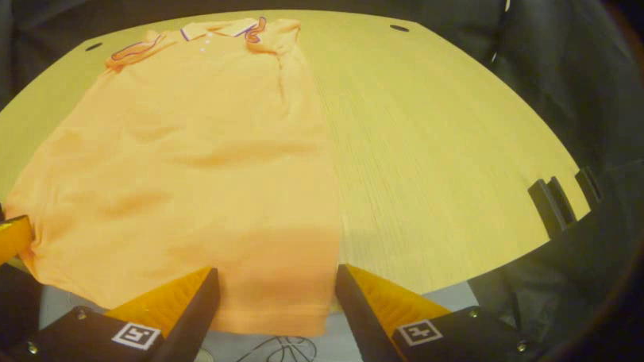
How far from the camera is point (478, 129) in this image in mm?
281

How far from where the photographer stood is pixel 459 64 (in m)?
0.43

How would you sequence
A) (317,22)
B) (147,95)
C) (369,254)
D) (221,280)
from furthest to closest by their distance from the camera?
(317,22) → (147,95) → (369,254) → (221,280)

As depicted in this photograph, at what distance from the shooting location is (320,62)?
1.097 ft

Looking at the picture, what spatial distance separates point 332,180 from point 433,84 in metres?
0.27

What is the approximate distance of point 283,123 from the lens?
235mm

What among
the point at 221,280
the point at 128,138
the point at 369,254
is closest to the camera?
the point at 221,280

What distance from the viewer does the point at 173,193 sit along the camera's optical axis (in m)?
0.16

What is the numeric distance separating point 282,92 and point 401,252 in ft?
0.73

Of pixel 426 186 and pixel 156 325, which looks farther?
pixel 426 186

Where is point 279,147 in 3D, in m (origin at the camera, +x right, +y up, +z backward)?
(-0.036, 0.033, -0.213)

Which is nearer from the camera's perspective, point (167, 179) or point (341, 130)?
point (167, 179)

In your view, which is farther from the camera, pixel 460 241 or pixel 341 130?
pixel 341 130

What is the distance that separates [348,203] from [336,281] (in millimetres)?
66

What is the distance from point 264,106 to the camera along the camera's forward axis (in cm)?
24.8

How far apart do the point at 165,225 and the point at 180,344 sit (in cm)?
10.5

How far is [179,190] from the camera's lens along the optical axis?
167 millimetres

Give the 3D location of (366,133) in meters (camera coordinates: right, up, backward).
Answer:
(0.044, 0.051, -0.241)

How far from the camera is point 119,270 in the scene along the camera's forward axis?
0.389ft

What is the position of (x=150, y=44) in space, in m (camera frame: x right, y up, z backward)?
(-0.294, 0.277, -0.312)

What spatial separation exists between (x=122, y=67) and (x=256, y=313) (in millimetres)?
442

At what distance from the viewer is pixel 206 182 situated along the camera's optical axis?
0.18m

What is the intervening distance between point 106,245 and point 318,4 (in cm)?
78.2
